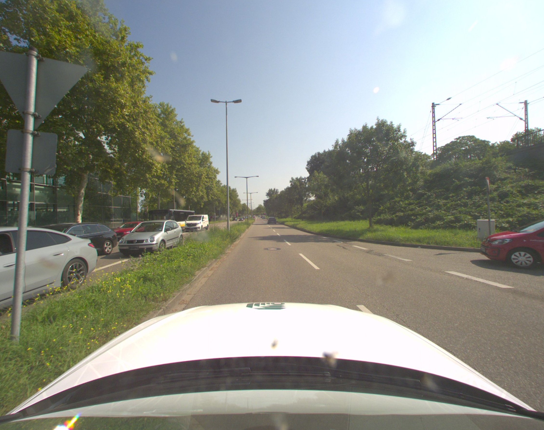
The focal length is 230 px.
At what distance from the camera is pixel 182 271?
18.1 ft

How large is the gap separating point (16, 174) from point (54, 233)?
61.4 feet

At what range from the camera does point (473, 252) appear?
9923 millimetres

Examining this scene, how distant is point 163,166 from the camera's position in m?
28.9

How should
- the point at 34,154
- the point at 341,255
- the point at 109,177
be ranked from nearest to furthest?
the point at 341,255
the point at 34,154
the point at 109,177

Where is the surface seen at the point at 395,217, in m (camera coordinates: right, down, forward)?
(10.02, 0.19, 19.51)

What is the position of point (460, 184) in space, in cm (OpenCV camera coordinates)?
(1476, -234, 1904)

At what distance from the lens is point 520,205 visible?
45.7ft

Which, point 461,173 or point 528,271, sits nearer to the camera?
point 528,271

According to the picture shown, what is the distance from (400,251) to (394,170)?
30.4 feet

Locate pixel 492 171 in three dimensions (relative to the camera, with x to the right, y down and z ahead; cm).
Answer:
(1620, -314, 1796)

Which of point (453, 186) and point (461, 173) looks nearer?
point (453, 186)

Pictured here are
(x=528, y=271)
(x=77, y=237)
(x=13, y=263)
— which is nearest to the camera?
(x=13, y=263)

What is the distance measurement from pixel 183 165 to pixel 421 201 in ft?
88.7

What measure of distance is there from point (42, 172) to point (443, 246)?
97.7ft

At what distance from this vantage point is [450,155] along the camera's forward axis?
54115 millimetres

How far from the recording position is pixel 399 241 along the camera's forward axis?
12.4 m

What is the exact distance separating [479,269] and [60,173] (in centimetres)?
2815

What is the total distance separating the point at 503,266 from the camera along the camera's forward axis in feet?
23.3

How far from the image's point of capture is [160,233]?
978 cm

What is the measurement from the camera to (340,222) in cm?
2714

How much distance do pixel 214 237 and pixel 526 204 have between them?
17.4 meters

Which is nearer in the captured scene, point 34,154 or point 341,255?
point 341,255
